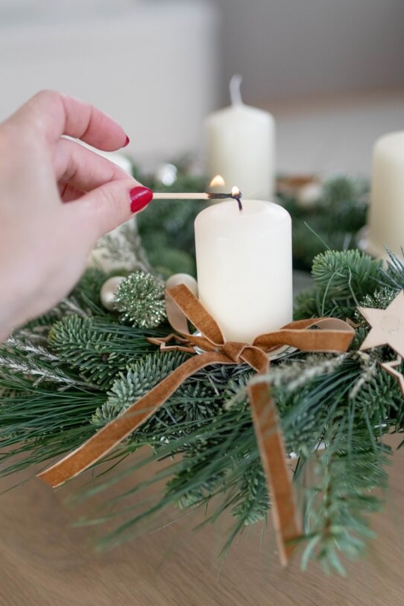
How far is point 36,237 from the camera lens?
0.43m

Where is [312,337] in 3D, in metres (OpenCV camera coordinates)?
(0.08, 0.03, 0.51)

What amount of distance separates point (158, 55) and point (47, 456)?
7.00 feet

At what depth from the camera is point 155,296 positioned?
612mm

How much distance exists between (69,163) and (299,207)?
53 centimetres

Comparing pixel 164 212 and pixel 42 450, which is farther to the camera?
pixel 164 212

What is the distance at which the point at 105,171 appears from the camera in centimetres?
59

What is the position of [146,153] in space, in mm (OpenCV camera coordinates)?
(-211, -564, 2541)

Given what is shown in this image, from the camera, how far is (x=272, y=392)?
478mm

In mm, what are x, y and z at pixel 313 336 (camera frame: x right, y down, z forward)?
(84, 26, 506)

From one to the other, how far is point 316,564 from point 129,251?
1.22 ft

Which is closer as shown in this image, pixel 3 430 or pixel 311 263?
pixel 3 430

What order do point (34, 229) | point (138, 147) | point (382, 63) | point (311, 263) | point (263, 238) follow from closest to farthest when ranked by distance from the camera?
point (34, 229) → point (263, 238) → point (311, 263) → point (138, 147) → point (382, 63)

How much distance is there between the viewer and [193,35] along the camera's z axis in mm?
2493

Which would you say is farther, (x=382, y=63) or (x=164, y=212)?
(x=382, y=63)

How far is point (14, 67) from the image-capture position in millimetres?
2273

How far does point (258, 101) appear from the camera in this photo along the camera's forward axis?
10.5 ft

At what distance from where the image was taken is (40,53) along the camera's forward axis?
229 centimetres

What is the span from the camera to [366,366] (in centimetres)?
51

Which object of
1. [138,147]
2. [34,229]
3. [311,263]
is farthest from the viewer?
[138,147]

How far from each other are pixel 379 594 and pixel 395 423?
13cm

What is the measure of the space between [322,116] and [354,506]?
296 centimetres

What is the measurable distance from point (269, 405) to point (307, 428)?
0.14 ft
